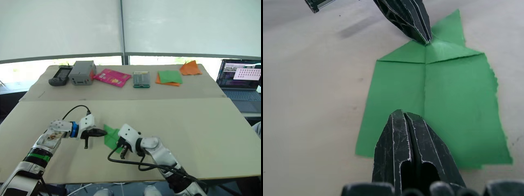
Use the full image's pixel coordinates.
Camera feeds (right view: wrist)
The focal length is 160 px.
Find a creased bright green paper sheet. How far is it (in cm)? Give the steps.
Pixel: (458, 106)
Opposite edges: (364, 110), (497, 84)
Span in pixels = sqrt((497 - 364)**2 + (110 - 84)**2) = 136 px
Physical span ~ 9.2 cm
Depth = focal length * physical span / span in pixels = 160 * 9.2 / 136 = 10.8 cm
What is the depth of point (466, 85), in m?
0.11
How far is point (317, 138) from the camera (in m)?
0.11
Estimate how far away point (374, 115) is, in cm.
11.0
